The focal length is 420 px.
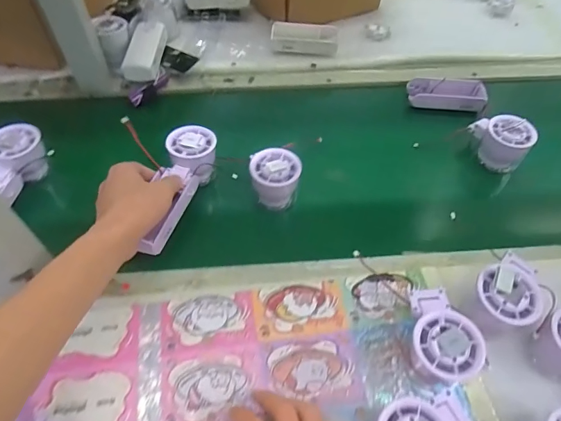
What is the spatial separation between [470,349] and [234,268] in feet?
0.794

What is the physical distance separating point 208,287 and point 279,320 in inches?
3.18

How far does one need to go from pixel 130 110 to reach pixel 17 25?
188mm

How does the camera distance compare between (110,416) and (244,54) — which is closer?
(110,416)

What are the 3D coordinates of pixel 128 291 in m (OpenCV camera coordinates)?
(-0.157, 0.084, 0.432)

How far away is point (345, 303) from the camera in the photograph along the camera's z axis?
0.426m

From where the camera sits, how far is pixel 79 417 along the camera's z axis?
1.176 feet

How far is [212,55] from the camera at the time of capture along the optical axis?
656 millimetres

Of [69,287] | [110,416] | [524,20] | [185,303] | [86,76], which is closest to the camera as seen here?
[69,287]

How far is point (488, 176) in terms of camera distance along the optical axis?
0.584 metres

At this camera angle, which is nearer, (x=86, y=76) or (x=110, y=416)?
(x=110, y=416)

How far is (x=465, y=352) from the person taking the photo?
350 mm

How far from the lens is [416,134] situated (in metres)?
0.584

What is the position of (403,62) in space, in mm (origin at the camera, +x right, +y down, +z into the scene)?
(197, -237, 669)

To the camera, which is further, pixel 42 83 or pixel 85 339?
pixel 42 83

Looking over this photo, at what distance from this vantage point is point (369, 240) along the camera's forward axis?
59.0cm

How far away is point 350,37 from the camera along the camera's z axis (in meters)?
0.679

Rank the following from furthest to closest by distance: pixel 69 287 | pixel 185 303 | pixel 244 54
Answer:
pixel 244 54, pixel 185 303, pixel 69 287

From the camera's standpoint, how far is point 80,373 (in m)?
0.376

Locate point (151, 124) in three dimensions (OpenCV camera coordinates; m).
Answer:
(-0.190, -0.126, 0.614)

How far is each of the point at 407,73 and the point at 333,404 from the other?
19.55 inches

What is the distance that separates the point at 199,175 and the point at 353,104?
272 mm

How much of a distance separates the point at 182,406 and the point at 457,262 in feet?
1.048
